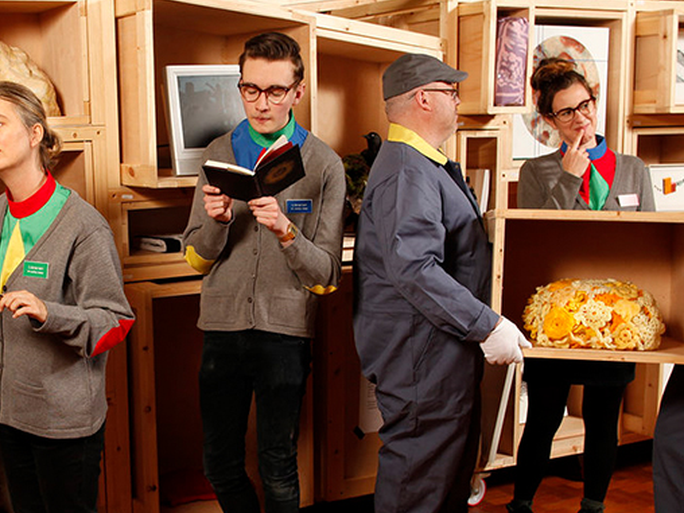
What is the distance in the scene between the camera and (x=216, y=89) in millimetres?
3632

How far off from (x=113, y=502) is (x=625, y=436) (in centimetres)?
254

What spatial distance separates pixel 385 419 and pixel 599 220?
0.87 m

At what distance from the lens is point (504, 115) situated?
4.41 metres

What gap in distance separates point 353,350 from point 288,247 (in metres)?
1.19

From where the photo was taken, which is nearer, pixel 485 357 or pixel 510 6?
pixel 485 357

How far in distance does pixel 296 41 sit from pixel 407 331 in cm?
117

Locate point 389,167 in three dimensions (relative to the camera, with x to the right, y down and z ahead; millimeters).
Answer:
(133, -259, 3130)

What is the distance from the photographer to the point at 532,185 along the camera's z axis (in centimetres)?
391

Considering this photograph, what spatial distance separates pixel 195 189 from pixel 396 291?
28.0 inches

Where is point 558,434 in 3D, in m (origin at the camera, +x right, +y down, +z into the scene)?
(0.91, 0.76, 4.69)

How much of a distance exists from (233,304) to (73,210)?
67cm

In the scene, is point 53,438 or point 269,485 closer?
point 53,438

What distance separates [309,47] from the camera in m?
3.64

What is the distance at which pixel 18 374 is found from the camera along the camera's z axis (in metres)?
2.54

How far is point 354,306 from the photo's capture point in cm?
324

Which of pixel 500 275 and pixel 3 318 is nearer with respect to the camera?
pixel 3 318

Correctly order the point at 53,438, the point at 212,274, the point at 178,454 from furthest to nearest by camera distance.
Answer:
the point at 178,454 → the point at 212,274 → the point at 53,438

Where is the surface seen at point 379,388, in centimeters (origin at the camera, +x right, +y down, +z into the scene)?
(11, 40, 322)

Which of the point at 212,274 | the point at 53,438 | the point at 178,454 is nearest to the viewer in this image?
the point at 53,438

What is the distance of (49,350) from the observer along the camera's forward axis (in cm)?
255

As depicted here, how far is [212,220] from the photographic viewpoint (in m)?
3.04

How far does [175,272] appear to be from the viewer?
3643 mm
